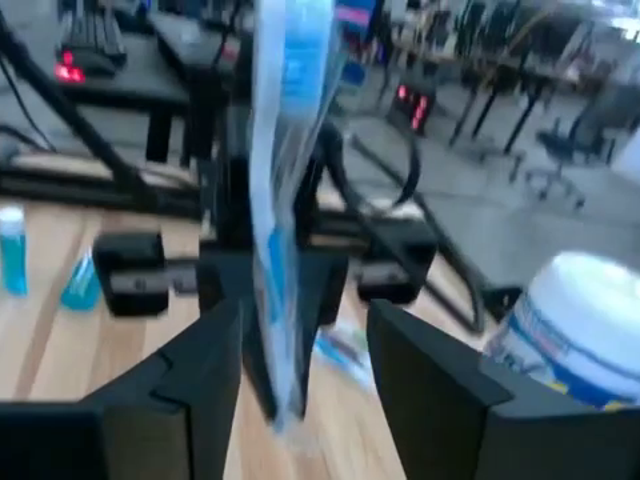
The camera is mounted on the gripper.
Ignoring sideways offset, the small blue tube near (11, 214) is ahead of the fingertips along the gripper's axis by 31.1 centimeters.
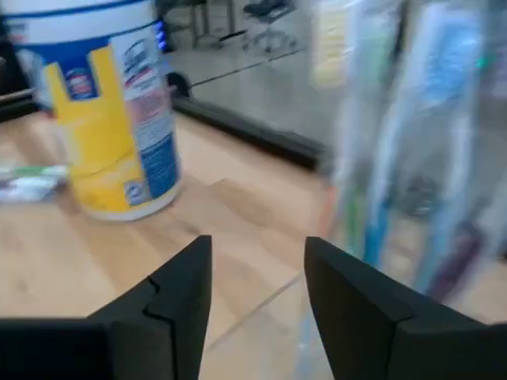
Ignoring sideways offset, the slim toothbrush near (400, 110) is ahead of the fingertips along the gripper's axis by 2.4 centimeters.
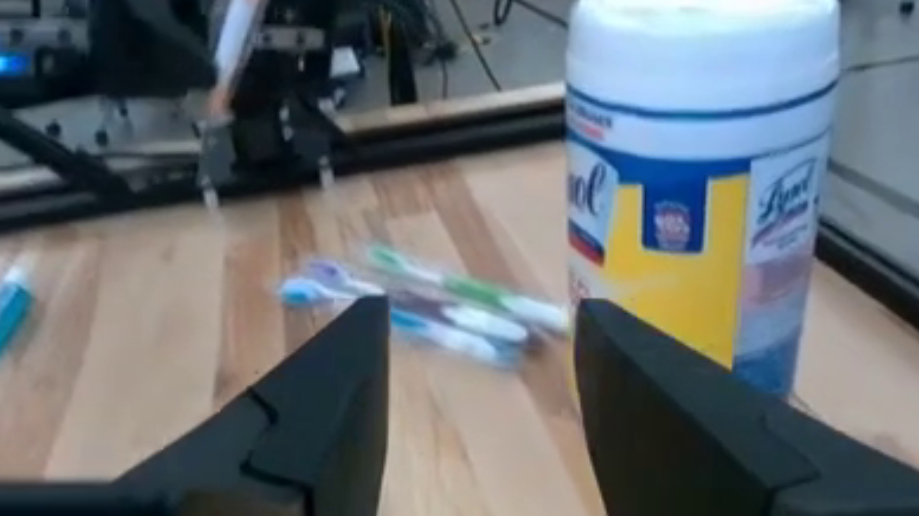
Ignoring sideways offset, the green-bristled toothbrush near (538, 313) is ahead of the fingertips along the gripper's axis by 32.7 centimeters.
